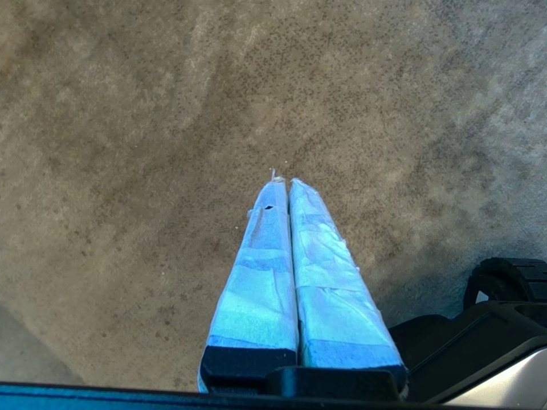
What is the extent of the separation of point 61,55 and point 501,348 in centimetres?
58.5

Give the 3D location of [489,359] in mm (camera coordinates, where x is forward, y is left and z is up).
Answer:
(309, -177, -127)

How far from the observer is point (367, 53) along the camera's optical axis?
1.605 feet

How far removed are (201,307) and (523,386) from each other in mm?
391

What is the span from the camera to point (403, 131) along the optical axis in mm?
510

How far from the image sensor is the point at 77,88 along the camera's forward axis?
477 mm

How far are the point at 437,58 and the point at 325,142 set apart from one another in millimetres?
179

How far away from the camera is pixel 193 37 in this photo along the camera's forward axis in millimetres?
474

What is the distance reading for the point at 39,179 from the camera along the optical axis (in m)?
0.495

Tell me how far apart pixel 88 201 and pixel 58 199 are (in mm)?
42

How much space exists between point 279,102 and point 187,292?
0.993 feet

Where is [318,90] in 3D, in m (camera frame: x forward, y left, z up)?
(0.495, -0.058, 0.151)

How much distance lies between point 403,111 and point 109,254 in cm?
45.7

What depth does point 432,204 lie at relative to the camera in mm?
531

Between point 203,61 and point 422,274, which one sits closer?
point 203,61

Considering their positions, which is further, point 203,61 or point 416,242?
point 416,242

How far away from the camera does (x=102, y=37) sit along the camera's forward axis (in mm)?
468

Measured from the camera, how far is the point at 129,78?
479 mm

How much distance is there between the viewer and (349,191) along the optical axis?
0.521m

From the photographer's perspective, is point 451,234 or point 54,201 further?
point 451,234

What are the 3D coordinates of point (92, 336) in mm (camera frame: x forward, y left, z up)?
(543, 278, -203)
